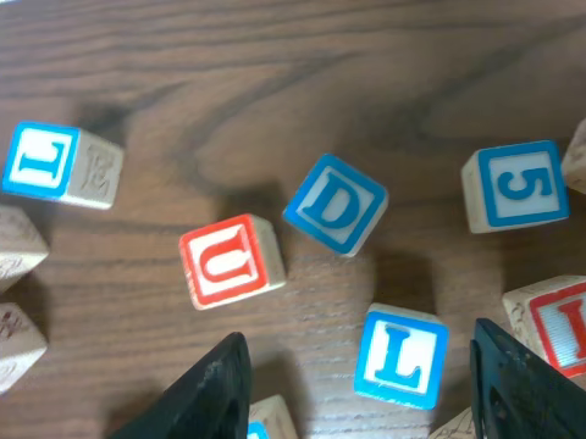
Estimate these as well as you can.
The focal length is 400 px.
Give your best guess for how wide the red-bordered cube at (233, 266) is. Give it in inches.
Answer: Around 1.5 inches across.
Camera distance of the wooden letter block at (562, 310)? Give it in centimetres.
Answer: I'd estimate 14.0 centimetres.
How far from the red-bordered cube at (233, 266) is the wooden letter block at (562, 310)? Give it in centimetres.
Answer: Around 12.1 centimetres, point to point.
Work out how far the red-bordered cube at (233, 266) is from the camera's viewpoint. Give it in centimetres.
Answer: Its depth is about 15.2 centimetres.
